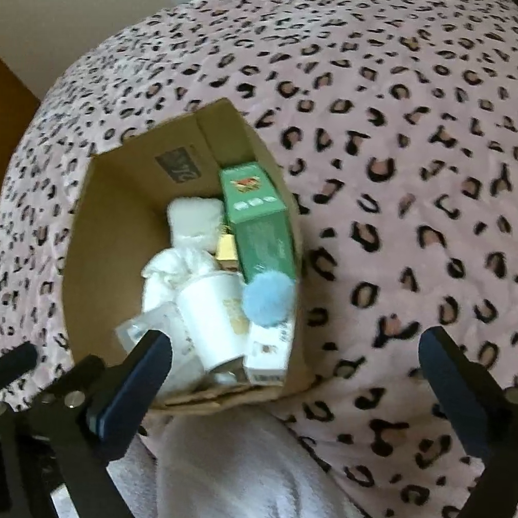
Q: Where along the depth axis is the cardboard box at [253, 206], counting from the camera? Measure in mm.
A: Roughly 227 millimetres from the viewpoint.
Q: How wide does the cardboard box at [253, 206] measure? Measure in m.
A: I'd put it at 0.041 metres.
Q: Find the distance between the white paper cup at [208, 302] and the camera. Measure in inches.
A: Estimated at 9.9 inches.
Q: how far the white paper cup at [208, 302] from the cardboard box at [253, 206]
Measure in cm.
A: Approximately 9.1 centimetres.
